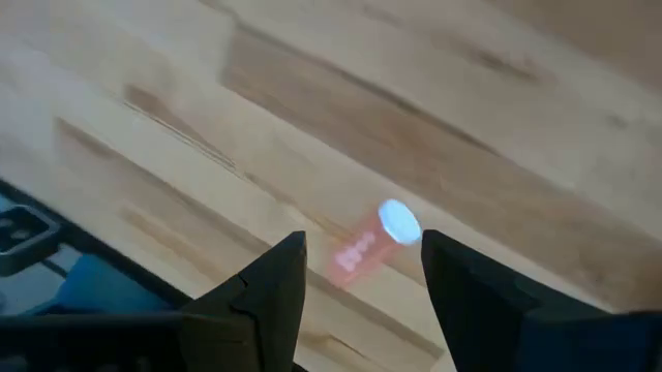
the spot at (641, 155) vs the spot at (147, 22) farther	spot at (147, 22)
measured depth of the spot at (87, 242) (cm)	30
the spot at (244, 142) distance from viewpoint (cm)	22
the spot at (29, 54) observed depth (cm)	24
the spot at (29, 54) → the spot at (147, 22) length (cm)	11
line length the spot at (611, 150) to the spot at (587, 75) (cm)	4
